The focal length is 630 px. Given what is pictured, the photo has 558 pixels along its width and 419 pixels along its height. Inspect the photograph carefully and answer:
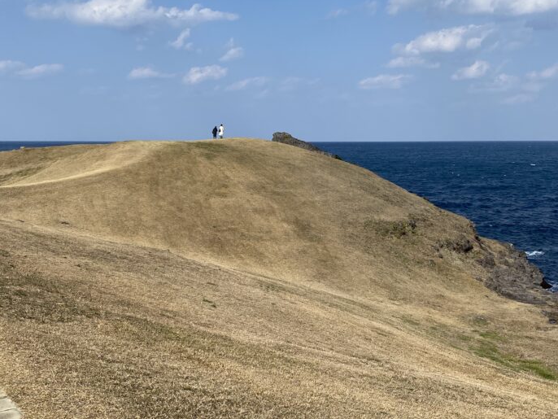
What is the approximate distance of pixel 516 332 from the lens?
1344 inches

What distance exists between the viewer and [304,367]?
770 inches

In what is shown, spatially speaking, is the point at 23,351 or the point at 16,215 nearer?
the point at 23,351

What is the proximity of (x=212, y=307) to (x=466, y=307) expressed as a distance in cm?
1907

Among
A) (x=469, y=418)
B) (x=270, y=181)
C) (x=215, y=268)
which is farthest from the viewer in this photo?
(x=270, y=181)

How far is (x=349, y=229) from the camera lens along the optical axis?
45.2 metres

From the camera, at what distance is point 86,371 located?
1565 centimetres

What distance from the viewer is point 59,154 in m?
58.3

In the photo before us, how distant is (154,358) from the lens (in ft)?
57.3

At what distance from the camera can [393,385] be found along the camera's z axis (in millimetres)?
19952

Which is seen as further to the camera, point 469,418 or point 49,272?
point 49,272

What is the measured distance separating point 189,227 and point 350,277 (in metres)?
10.9

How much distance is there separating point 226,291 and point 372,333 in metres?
6.69

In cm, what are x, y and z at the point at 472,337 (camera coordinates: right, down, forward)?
(991, 655, 3249)

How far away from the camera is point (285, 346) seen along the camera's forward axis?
21.5m

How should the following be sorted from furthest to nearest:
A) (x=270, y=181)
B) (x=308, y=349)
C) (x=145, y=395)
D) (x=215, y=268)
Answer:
(x=270, y=181), (x=215, y=268), (x=308, y=349), (x=145, y=395)

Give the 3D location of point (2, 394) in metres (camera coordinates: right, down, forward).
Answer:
(-6.06, 4.04, 13.86)

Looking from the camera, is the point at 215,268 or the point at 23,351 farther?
the point at 215,268

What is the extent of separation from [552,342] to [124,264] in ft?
70.9

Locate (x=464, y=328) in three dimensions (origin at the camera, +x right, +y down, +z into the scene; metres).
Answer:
(9.92, 6.37, 33.96)

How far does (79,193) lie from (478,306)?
26776 millimetres

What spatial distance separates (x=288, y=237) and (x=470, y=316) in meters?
12.9

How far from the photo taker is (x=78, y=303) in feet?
68.2
